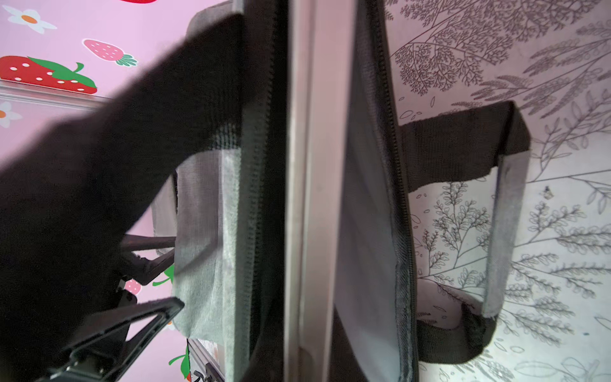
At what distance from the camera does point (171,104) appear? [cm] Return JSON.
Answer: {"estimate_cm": 6.3}
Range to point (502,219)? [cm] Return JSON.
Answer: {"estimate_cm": 13.9}
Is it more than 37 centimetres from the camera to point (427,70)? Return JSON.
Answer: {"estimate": false}
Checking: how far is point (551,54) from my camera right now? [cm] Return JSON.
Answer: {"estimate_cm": 12.6}
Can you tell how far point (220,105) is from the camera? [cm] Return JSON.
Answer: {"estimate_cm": 7.1}
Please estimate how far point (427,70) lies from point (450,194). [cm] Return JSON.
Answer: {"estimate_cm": 9.4}
